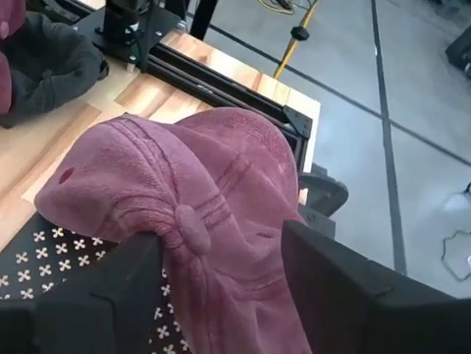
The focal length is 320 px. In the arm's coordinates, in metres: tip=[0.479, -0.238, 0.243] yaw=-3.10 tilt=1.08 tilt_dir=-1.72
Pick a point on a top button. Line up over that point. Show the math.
Top button: pixel (192, 231)
Going straight down, the gripper lands at: (211, 249)
Error right in the picture ≈ -0.009 m
Error up in the picture ≈ 0.003 m
Picture right, in the arm's axes = (cos(yaw), sin(yaw)) = (cos(-3.10), sin(-3.10)) = (-0.999, -0.042)
Picture up, in the arm's axes = (-sin(yaw), cos(yaw)) = (0.042, -0.999)
Move = error right × picture right + error up × picture up = -0.009 × (-0.999, -0.042) + 0.003 × (0.042, -0.999) = (0.009, -0.003) m
Target = tip + move = (0.479, -0.238) + (0.009, -0.003) = (0.488, -0.241) m
Length of the move = √(0.009² + (-0.003)²) = 0.009 m
Already lined up (within 0.02 m)? 0.009 < 0.02, so yes
